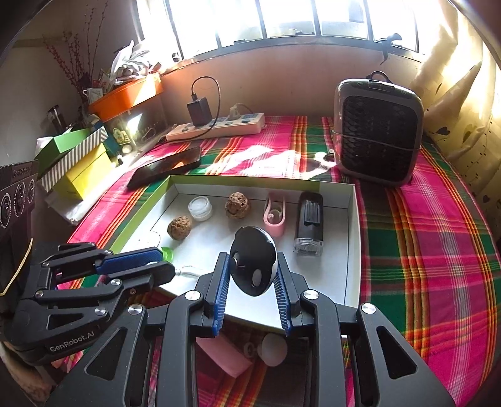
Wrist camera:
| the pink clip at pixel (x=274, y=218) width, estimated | 0.021 m. |
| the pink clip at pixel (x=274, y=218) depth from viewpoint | 0.194 m. |
